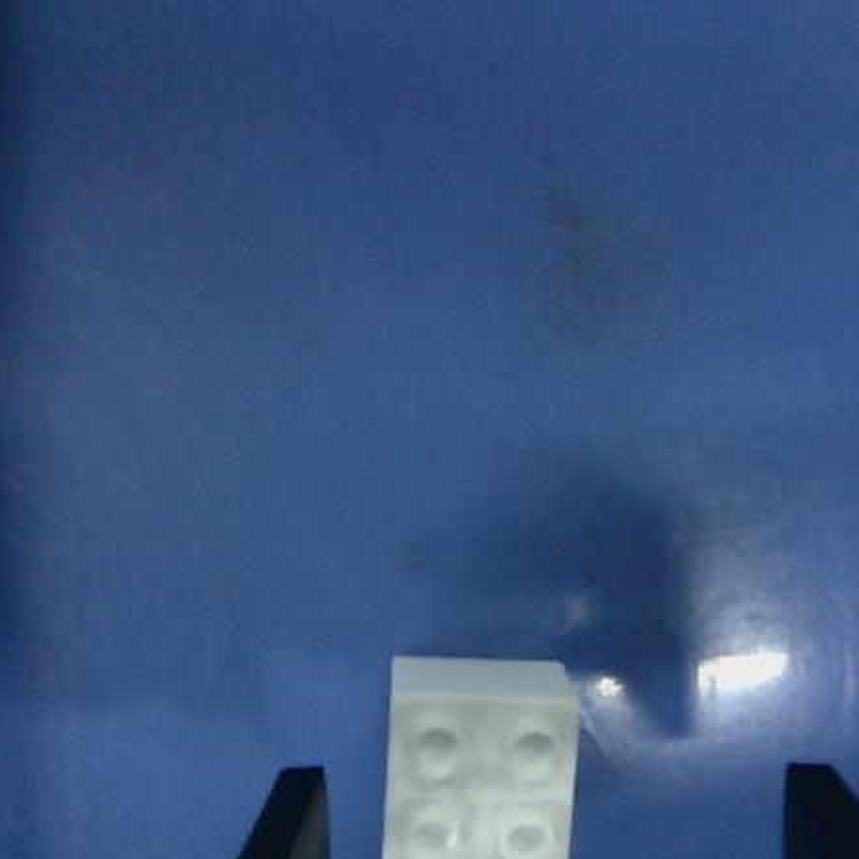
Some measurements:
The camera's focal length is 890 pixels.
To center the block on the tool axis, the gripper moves 0.6 in to the left and 0.4 in up.
